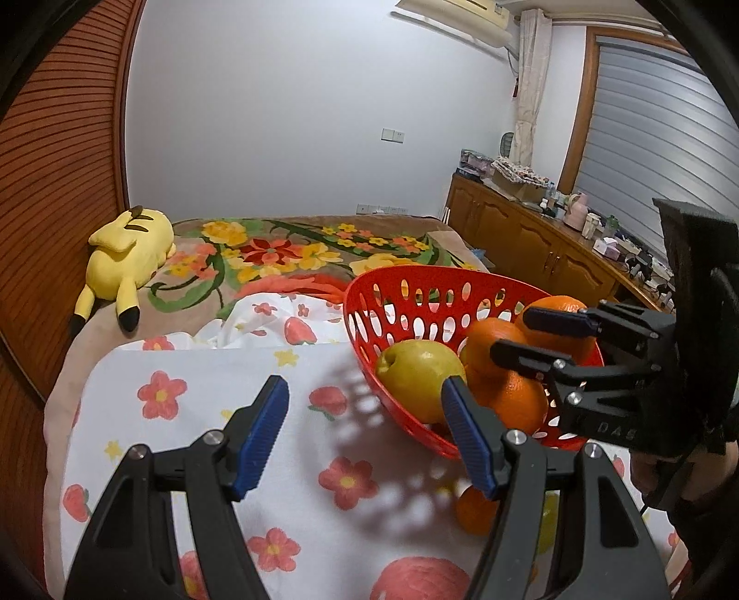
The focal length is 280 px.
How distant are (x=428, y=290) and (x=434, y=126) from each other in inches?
81.68

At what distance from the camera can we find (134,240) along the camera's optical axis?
1.969 feet

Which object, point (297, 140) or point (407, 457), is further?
point (297, 140)

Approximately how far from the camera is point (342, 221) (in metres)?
1.328

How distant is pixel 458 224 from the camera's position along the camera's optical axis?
7.029ft

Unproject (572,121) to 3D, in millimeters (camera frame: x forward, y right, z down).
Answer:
(1281, 1450, -1309)

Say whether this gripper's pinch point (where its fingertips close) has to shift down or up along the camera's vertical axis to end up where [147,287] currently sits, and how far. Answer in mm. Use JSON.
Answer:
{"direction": "up", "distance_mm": 89}

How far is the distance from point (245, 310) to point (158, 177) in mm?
1712

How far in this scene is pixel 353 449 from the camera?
0.699 feet

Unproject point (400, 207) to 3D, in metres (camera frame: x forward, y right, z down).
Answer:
(2.203, 0.267, -0.799)

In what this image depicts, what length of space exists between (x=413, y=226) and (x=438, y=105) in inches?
46.24

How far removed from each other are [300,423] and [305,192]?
1947mm

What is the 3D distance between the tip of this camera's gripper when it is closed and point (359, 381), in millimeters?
149

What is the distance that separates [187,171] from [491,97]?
240.3 centimetres

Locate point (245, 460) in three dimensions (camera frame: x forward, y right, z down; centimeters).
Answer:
(6.8, -3.5, 4.5)

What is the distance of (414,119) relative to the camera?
1.750 metres

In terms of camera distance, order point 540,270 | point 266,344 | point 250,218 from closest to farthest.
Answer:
point 266,344 → point 250,218 → point 540,270

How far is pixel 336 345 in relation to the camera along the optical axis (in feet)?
1.008

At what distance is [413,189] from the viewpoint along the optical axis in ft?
6.980

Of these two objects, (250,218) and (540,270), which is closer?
(250,218)

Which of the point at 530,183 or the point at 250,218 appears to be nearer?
the point at 250,218

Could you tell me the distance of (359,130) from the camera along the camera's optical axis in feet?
5.621

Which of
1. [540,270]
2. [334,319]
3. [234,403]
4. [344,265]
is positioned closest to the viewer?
[234,403]

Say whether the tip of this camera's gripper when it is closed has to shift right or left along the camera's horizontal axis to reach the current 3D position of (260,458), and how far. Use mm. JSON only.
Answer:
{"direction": "left", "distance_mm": 35}

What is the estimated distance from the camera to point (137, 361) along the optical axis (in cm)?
22.3

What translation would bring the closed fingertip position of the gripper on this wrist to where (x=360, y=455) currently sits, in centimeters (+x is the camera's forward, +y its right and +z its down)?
(7.9, -0.6, 8.7)

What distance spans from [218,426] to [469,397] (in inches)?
8.08
